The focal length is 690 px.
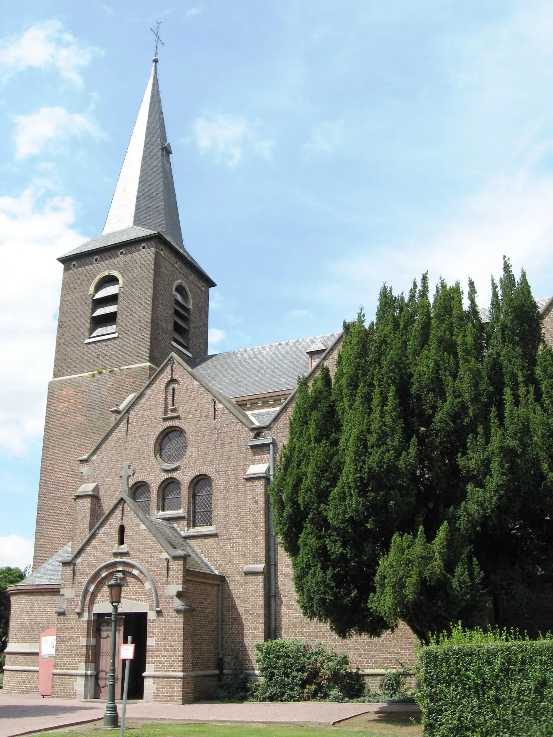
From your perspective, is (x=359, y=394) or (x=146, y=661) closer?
(x=359, y=394)

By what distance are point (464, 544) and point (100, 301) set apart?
2425 cm

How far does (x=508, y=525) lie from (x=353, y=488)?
321 centimetres

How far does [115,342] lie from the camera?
3172 cm

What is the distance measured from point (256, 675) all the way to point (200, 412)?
8200 millimetres

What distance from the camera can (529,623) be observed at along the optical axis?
17.2 meters

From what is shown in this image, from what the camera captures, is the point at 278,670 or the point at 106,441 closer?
the point at 278,670

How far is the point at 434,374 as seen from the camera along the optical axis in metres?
15.1

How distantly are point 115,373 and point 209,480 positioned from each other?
1050cm

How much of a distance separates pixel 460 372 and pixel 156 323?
19.7 meters

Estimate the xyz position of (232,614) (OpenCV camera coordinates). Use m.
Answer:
(-1.27, 7.07, 19.91)

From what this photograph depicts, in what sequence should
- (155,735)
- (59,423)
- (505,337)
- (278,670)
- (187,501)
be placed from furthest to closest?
(59,423) > (187,501) > (278,670) > (505,337) > (155,735)

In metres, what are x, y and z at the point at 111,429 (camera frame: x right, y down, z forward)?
(-5.78, 2.12, 24.19)

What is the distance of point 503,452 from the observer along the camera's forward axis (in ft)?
44.7

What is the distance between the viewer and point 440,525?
14.6 meters

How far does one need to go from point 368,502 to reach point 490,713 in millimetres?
4651

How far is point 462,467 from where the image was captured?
14211mm

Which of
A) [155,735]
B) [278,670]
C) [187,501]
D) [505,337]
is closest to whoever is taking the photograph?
[155,735]

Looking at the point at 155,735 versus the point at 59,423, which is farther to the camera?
the point at 59,423

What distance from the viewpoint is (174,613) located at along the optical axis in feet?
59.6

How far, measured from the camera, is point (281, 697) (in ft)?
58.2

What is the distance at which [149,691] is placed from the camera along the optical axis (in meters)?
18.0

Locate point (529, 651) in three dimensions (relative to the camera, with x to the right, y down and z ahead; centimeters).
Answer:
(390, 436, 1067)
